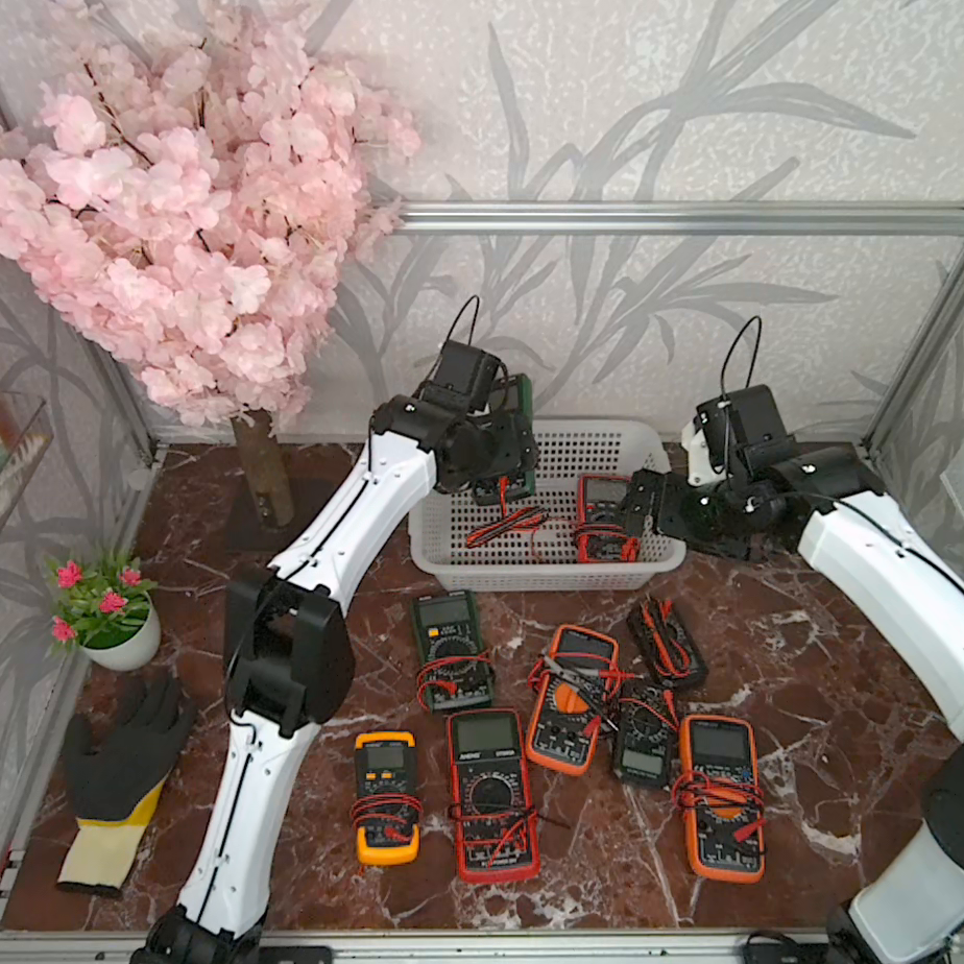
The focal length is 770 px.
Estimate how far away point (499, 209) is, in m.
0.969
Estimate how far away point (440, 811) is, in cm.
86.0
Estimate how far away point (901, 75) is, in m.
0.859
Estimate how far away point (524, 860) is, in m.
0.799
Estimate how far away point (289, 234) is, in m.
0.766
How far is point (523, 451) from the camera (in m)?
0.887
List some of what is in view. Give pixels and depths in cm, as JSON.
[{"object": "large red Aneng multimeter", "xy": [497, 830], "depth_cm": 81.1}, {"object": "orange Victor multimeter", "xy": [579, 668], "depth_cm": 91.6}, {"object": "small black multimeter", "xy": [646, 716], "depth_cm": 88.8}, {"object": "black yellow work glove", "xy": [116, 768], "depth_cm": 86.8}, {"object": "yellow Aneng multimeter", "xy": [385, 802], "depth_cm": 82.7}, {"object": "small potted pink flowers", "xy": [109, 612], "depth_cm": 87.9}]
